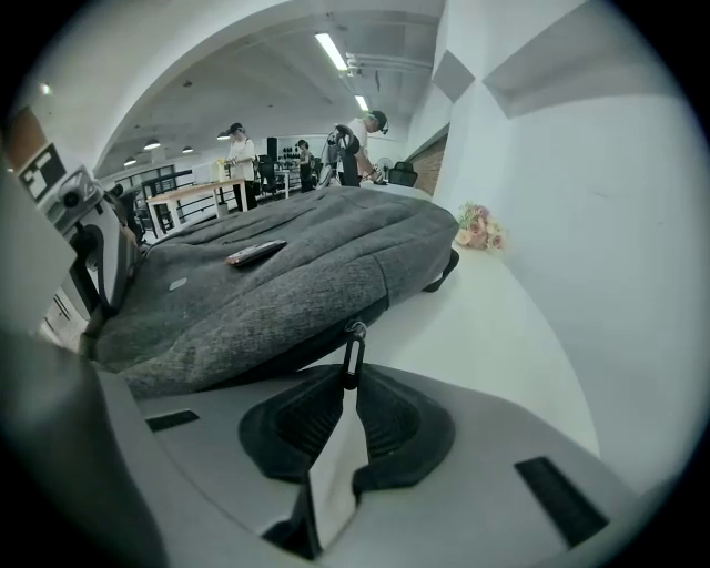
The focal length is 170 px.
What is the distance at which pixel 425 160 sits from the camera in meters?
2.102

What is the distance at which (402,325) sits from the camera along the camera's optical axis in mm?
171

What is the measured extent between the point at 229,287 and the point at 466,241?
47.6 centimetres

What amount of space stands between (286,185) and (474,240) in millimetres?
4215

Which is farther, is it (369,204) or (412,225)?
(369,204)

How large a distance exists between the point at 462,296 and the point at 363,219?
182 millimetres

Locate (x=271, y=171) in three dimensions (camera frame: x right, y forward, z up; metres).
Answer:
(-1.876, 3.061, 2.471)

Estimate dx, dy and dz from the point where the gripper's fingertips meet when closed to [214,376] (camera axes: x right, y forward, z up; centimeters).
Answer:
(-7.0, -3.9, 0.2)

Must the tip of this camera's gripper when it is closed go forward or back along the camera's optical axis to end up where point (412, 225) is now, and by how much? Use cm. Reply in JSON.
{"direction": "forward", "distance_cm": 4.3}

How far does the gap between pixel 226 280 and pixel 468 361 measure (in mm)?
247

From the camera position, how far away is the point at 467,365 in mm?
135

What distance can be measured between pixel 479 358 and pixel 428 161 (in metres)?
2.669

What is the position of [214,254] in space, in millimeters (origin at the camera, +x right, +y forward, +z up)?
(-178, 172, 36)

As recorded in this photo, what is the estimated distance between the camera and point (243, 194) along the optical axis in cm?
197.0

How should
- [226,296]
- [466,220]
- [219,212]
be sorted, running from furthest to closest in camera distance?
[219,212]
[466,220]
[226,296]

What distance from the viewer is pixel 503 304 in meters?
0.215

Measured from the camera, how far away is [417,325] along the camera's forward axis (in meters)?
0.173

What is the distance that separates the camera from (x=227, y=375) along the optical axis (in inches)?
2.84

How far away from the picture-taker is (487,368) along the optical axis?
0.430ft

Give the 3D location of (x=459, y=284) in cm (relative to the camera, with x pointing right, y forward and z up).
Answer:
(16.8, 24.6, -0.3)

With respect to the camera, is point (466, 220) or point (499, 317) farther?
point (466, 220)

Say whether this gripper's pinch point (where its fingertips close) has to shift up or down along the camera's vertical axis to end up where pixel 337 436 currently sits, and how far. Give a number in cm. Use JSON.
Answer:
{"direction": "down", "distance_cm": 4.9}

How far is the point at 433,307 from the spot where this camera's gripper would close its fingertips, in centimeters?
13.9

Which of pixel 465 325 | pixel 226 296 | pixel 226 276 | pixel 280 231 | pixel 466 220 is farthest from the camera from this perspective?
pixel 466 220

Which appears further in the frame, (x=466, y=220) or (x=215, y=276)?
(x=466, y=220)

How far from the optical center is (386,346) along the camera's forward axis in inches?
5.89

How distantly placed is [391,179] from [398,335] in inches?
118.93
